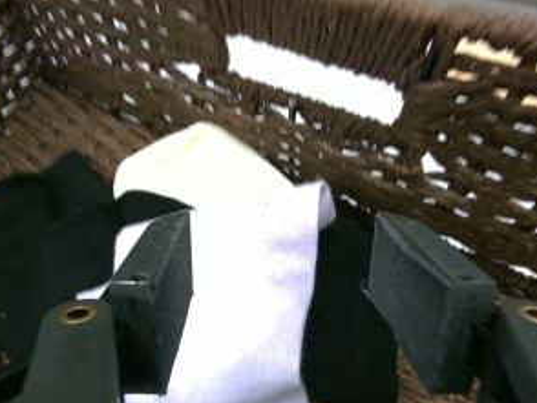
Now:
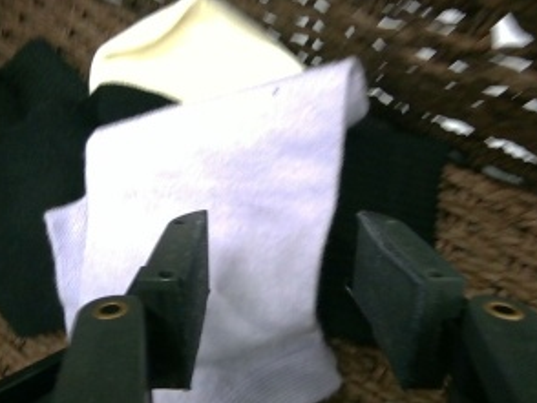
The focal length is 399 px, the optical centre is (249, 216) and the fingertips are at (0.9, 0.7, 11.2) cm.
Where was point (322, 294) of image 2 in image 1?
[304, 360]
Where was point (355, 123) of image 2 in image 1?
[326, 226]
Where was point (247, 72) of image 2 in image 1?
[243, 181]
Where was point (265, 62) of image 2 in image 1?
[257, 176]
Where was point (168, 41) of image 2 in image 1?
[182, 155]
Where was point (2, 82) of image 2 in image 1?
[42, 187]
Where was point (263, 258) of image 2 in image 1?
[258, 331]
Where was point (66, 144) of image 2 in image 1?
[96, 240]
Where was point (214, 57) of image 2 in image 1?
[217, 169]
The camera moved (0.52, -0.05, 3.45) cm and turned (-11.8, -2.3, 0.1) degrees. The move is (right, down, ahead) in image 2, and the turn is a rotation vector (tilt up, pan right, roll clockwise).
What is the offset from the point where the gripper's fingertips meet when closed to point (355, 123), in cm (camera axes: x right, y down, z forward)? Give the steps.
In image 1: (326, 226)
Lens distortion: small, but the parallax is too slight for a reliable depth
Depth ≈ 13.4 cm
Right of the camera = (x - centre x) * depth / focal length = (355 - 249) * 13.4 / 399 = 3.6 cm
Down from the camera = (y - centre y) * depth / focal length = (123 - 216) * 13.4 / 399 = -3.1 cm
From the fingertips = (right, down, depth) - fingertips = (3.6, -3.1, 13.4) - (0.9, 0.7, 11.2) = (2.7, -3.8, 2.2) cm
If I closed now, would that point be between the fingertips? no
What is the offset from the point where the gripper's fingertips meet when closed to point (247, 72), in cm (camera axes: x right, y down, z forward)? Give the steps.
In image 1: (243, 181)
Lens distortion: small, but the parallax is too slight for a reliable depth
Depth ≈ 15.2 cm
Right of the camera = (x - centre x) * depth / focal length = (247 - 249) * 15.2 / 399 = -0.1 cm
Down from the camera = (y - centre y) * depth / focal length = (72 - 216) * 15.2 / 399 = -5.5 cm
From the fingertips = (right, down, depth) - fingertips = (-0.1, -5.5, 15.2) - (0.9, 0.7, 11.2) = (-1.0, -6.2, 4.0) cm
If I closed now, would that point be between the fingertips? no
